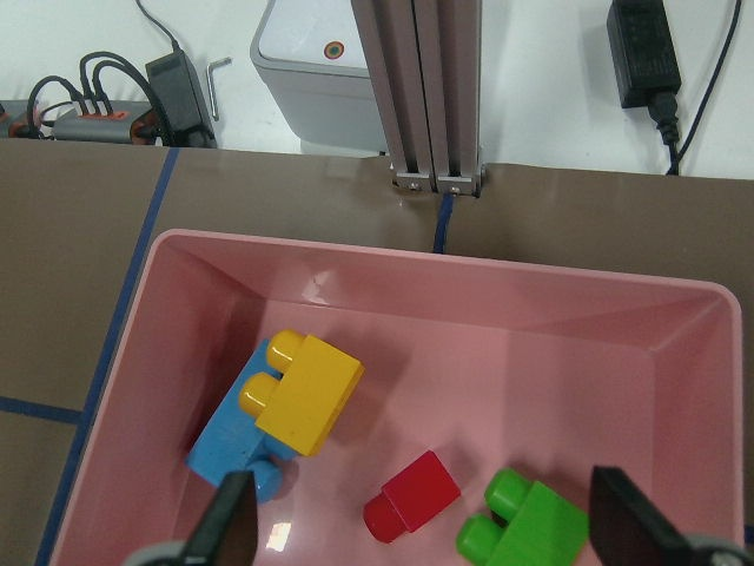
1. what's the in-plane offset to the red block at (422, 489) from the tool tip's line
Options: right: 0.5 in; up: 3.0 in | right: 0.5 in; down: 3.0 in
right: 0.5 in; down: 3.0 in
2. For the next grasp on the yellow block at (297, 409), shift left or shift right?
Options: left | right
left
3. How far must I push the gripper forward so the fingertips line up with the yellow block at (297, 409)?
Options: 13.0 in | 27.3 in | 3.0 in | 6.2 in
6.2 in
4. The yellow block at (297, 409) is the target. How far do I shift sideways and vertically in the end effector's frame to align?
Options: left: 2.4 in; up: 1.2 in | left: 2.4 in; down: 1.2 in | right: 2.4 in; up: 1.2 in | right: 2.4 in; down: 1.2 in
left: 2.4 in; down: 1.2 in
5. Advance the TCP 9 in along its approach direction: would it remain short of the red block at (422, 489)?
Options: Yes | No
No
